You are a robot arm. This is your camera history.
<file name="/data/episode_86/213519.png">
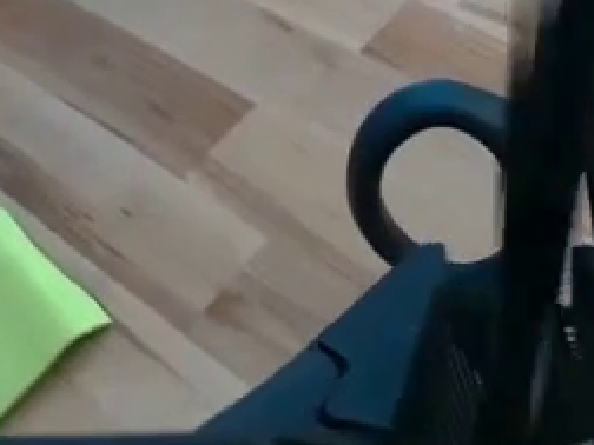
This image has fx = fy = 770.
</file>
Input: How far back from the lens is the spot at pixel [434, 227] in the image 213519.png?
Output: roughly 27.2 centimeters
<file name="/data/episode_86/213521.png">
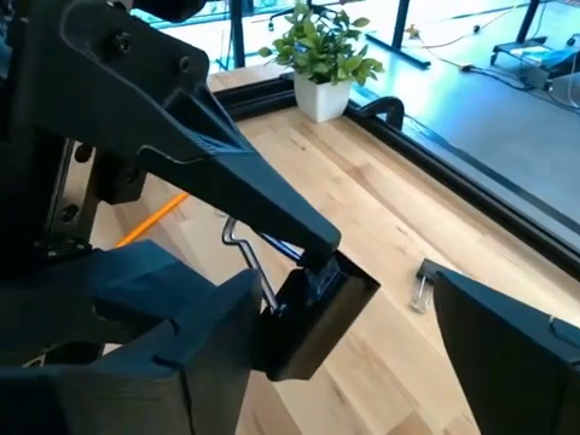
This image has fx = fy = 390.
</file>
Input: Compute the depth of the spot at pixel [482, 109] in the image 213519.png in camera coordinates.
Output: roughly 12.9 centimeters
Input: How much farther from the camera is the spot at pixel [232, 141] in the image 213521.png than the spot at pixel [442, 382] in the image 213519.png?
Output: 4.2 centimeters
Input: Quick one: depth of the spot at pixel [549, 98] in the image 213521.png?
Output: roughly 277.1 centimeters
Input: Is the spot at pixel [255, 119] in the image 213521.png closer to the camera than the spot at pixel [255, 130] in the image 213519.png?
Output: no
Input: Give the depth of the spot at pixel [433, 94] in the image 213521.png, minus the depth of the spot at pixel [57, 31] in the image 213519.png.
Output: 237.4 centimeters
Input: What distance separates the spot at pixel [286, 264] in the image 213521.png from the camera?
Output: roughly 40.9 centimeters
